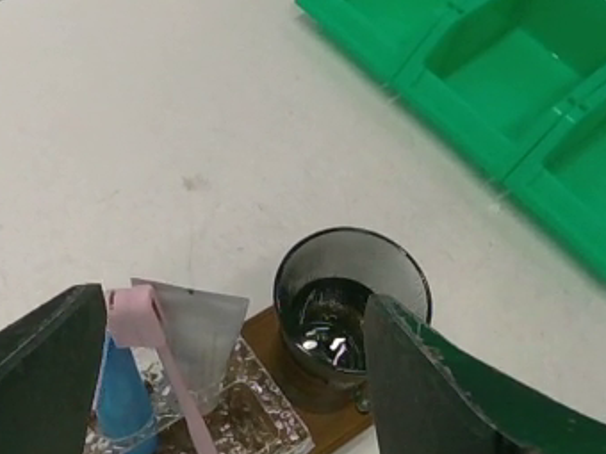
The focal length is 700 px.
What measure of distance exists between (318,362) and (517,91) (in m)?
0.385

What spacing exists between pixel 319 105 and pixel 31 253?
0.264 m

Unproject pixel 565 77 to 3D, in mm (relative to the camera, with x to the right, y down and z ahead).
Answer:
(236, -135, 647)

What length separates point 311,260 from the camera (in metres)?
0.393

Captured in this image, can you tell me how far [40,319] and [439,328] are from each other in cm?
42.4

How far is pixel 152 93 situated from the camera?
581 millimetres

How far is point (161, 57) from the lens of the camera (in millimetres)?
601

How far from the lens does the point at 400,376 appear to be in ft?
0.368

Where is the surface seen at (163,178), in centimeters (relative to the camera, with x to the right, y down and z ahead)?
(-11.0, -3.8, 54.2)

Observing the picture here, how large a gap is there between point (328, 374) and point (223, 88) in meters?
0.313

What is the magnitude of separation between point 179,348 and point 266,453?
0.244 ft

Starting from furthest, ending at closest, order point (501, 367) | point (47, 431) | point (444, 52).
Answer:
point (444, 52) > point (501, 367) > point (47, 431)

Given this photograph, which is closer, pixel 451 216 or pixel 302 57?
pixel 451 216

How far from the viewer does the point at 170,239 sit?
51.8cm

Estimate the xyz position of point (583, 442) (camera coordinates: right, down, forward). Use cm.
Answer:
(2.9, 2.2, 7.3)

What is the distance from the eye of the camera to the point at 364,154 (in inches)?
22.85

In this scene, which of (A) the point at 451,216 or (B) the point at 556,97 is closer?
(A) the point at 451,216

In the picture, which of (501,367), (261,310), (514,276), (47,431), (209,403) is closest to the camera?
(47,431)

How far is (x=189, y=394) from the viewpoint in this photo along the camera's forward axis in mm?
345

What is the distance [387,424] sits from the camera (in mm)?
122

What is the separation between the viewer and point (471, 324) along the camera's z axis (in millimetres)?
517

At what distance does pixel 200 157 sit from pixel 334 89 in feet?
0.447

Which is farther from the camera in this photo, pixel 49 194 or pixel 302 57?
pixel 302 57
